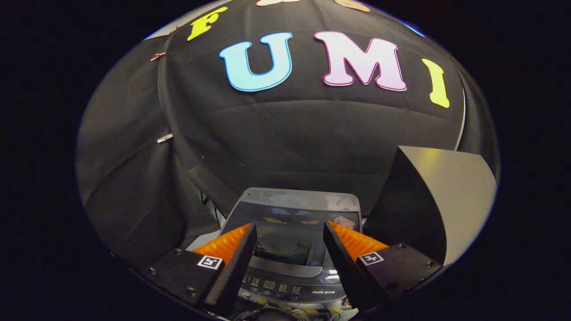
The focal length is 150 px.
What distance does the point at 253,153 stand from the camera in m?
0.708

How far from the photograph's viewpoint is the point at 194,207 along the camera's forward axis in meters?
0.963

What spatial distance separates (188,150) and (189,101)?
35.2 cm

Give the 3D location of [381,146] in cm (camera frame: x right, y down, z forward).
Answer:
(40.3, -9.9, 54.6)

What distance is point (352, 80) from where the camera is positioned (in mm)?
411

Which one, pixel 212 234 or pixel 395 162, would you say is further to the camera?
pixel 212 234

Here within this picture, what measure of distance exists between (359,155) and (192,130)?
89.8 cm

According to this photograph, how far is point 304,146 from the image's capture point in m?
0.629

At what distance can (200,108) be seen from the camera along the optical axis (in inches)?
23.18

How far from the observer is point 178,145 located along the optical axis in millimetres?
721

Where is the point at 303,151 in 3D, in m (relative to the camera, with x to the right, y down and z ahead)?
(0.060, -0.076, 0.648)

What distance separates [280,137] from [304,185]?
322mm

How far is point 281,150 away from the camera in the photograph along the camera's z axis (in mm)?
664

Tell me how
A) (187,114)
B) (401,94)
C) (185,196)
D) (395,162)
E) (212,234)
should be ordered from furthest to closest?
(212,234) > (185,196) > (187,114) > (401,94) > (395,162)

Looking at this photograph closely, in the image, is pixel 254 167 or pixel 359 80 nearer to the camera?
pixel 359 80

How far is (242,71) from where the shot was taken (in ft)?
1.490

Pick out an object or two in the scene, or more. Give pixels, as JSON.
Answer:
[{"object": "washing machine", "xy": [291, 267]}]

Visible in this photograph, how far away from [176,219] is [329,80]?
1.364m
